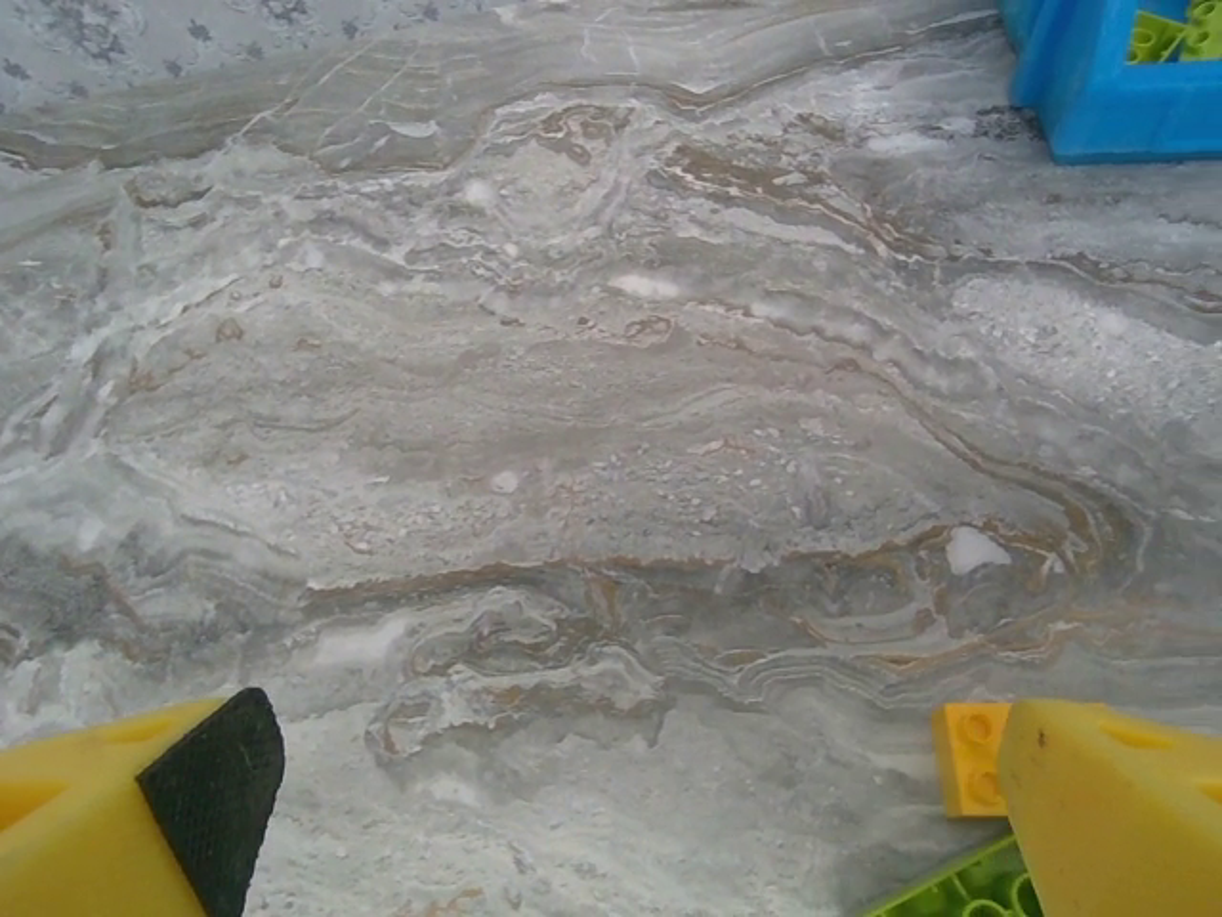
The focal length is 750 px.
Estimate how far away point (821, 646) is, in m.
0.261
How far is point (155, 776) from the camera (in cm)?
7.2
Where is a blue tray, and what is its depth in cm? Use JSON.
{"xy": [1104, 109], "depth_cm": 31.0}
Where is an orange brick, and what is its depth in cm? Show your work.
Location: (969, 730)
Opposite edges: (970, 703), (970, 816)
Span in pixels = 816 - 703 = 113 px
Actual span ~ 3.2 cm
Depth = focal length * actual span / span in pixels = 750 * 3.2 / 113 = 21.2 cm
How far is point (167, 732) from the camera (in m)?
0.079
